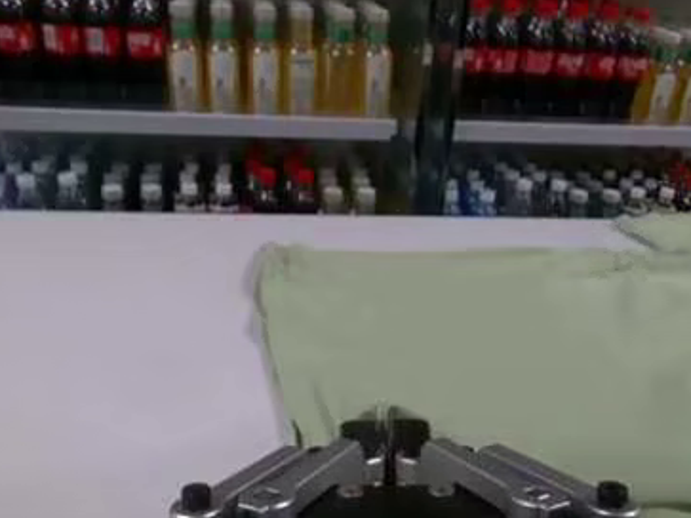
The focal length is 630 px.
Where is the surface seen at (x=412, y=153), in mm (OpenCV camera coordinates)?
(125, -197, 1187)

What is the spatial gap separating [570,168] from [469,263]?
3.946ft

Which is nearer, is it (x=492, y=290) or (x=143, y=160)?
(x=492, y=290)

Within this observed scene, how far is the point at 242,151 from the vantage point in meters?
1.392

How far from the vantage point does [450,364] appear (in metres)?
0.357

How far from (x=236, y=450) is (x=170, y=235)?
238 millimetres

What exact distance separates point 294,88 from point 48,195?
0.506 metres

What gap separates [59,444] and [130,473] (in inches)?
1.51

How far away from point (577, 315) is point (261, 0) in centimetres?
96.6

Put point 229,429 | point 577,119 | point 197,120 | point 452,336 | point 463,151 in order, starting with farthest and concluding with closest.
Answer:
point 463,151, point 577,119, point 197,120, point 452,336, point 229,429

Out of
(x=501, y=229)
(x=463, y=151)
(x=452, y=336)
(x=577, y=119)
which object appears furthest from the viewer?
(x=463, y=151)

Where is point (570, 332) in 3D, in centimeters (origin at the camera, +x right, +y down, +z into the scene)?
(14.3, 4.7, 39.9)

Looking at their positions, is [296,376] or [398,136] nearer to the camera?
[296,376]

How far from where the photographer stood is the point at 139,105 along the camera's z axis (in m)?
1.157

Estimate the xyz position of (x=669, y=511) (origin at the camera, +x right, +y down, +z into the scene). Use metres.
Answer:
(0.139, 0.108, 0.265)

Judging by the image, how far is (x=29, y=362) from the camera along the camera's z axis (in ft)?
1.069

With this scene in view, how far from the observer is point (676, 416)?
0.329 metres

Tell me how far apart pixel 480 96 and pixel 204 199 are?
59.1cm

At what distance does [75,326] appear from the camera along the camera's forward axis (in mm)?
360

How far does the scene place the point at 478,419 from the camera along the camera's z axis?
0.314m

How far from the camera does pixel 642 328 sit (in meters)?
0.410

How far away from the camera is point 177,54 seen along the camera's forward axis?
1.134m

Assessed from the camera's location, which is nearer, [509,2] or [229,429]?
[229,429]
